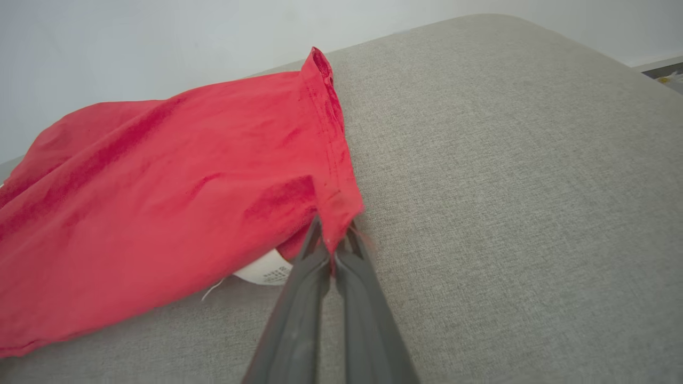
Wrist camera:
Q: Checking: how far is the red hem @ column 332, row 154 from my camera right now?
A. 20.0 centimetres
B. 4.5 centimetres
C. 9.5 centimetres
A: A. 20.0 centimetres
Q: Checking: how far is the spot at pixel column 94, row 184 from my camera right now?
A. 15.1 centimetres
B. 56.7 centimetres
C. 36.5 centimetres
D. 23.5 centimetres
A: D. 23.5 centimetres
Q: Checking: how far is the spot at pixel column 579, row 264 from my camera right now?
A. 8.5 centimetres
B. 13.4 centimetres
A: B. 13.4 centimetres
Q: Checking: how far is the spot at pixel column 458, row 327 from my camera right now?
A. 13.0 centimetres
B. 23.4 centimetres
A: A. 13.0 centimetres
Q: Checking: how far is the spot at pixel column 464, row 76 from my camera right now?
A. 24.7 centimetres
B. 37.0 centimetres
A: A. 24.7 centimetres
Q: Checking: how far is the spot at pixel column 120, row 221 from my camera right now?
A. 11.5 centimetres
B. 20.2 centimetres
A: B. 20.2 centimetres
